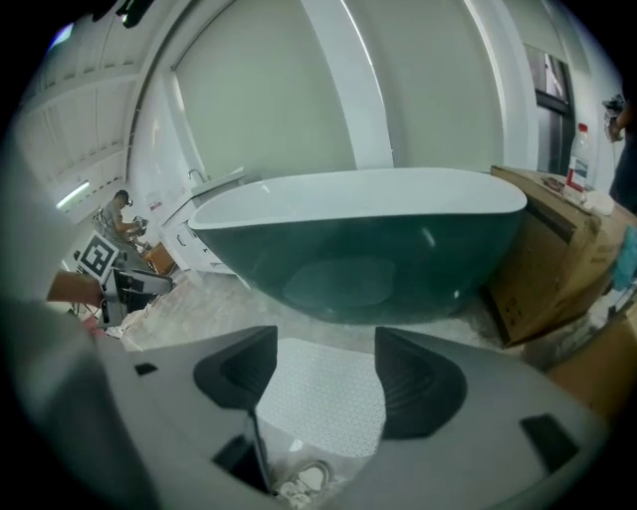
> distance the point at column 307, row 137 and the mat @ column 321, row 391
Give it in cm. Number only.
139.2
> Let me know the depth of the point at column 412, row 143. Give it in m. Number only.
0.715
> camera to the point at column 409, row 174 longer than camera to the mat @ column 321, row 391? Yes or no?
yes
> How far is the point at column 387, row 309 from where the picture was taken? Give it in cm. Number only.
46.8
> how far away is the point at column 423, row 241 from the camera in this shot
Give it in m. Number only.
0.254
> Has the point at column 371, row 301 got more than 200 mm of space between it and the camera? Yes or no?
yes
